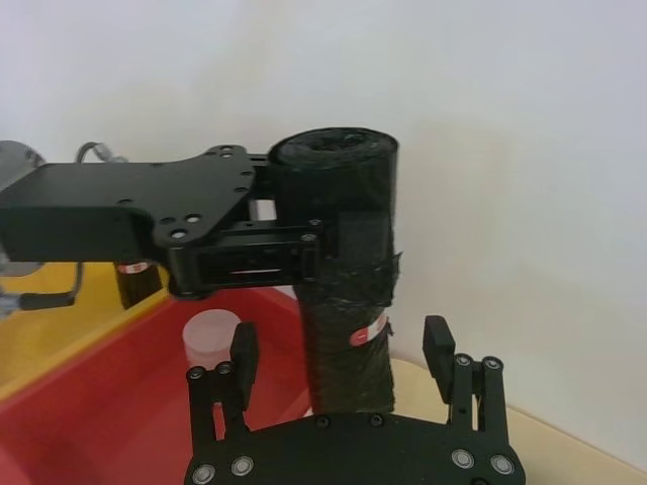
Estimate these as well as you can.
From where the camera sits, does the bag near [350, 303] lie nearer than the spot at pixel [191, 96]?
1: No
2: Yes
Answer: 2
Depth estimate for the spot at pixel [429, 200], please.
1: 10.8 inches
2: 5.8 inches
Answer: 1
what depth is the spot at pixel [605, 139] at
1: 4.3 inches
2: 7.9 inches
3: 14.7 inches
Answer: 2
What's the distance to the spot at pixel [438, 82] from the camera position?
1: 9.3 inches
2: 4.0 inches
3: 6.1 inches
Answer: 1
